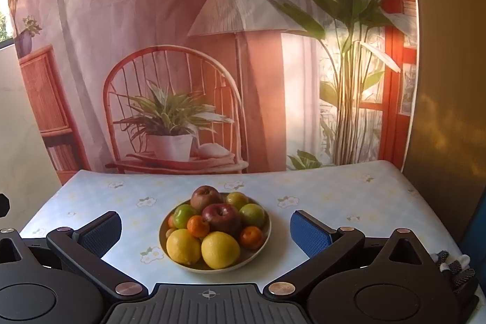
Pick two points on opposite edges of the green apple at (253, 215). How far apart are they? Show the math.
Physical size ≈ 4.4 cm
Edges: (240, 213), (265, 217)
Size in the image = √((265 − 240)² + (217 − 213)²) = 25 px
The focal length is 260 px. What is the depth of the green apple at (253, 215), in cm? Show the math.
Distance = focal length × physical size ÷ size in the image = 260 × 4.4 ÷ 25 = 45.8 cm
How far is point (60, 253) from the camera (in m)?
0.070
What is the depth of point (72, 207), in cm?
58.1
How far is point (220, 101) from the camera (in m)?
0.658
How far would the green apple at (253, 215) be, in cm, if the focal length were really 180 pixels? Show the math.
Distance = focal length × physical size ÷ size in the image = 180 × 4.4 ÷ 25 = 31.7 cm
